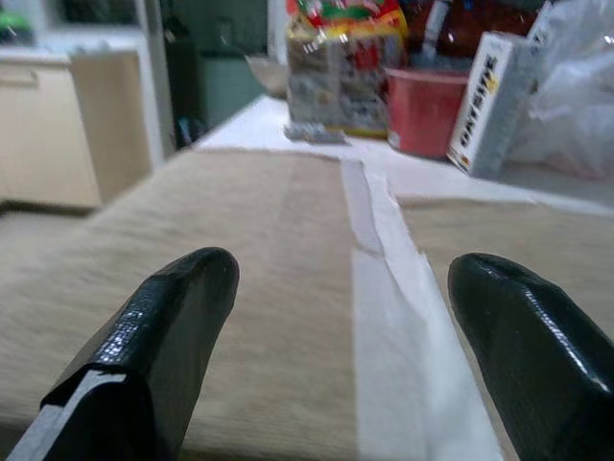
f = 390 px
What's farther from the viewpoint: the spot at pixel (297, 109) or the spot at pixel (458, 389)? Answer: The spot at pixel (297, 109)
What's the spatial distance between the spot at pixel (558, 14) and the spot at pixel (45, 351), in inches? Answer: ~17.0 inches
Can you tell me which is farther away, the spot at pixel (440, 48) or the spot at pixel (558, 14)? Answer: The spot at pixel (440, 48)
How far is the spot at pixel (384, 163) from where the picture was taken, in inches? Answer: ~16.0 inches
Which one is more in the foreground, the spot at pixel (45, 351) or the spot at pixel (224, 144)? Answer: The spot at pixel (45, 351)
Please give distance of the spot at pixel (458, 389) from the spot at pixel (384, 163). Use inches. Answer: ~11.4 inches
Find the distance between the spot at pixel (440, 48) and the spot at pixel (224, 144). Use inches. Answer: ~11.5 inches
